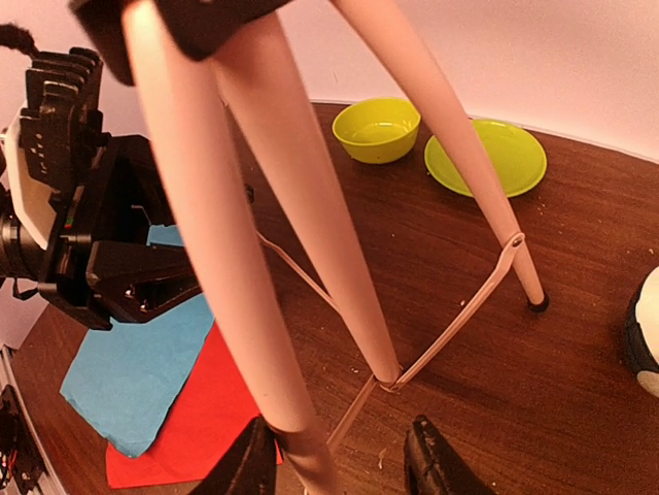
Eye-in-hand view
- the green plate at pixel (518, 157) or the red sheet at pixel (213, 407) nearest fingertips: the red sheet
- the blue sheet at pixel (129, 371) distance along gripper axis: 7 inches
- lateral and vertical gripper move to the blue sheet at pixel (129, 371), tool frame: left by 9 inches, down by 7 inches
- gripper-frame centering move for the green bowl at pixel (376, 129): right by 2 inches, up by 2 inches
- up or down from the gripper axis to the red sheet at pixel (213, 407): down
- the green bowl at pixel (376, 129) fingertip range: 17 inches
